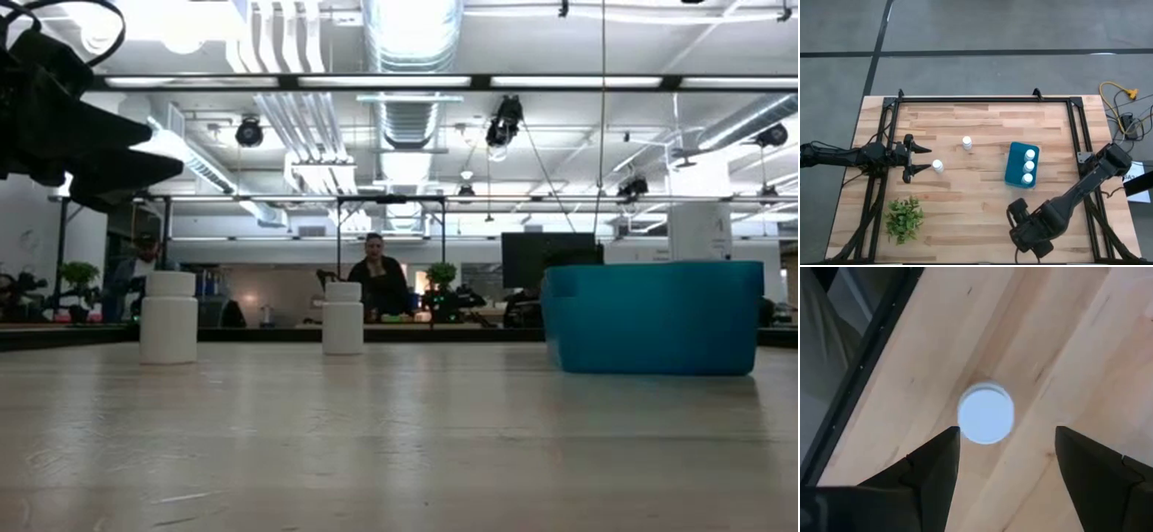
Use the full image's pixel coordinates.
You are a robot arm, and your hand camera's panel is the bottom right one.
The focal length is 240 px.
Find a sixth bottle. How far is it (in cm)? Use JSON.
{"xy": [986, 414], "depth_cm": 14.8}
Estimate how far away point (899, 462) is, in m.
0.070
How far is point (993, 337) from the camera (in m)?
0.212
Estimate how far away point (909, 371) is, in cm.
21.4
